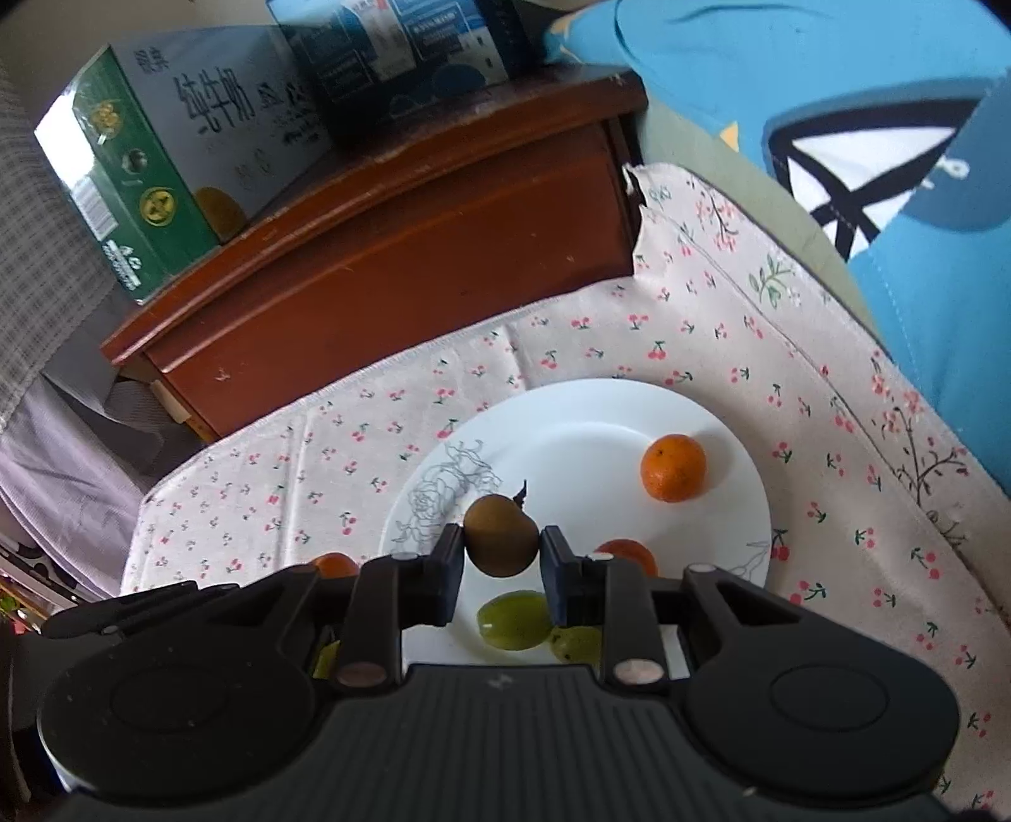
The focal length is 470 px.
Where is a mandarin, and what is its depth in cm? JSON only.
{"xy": [673, 468], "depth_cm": 20.7}
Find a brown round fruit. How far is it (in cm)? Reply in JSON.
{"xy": [502, 535], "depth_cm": 13.7}
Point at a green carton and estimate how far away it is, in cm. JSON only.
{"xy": [146, 165], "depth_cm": 22.1}
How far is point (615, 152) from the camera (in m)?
0.293
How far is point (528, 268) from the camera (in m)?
0.351
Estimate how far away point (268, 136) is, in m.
0.349
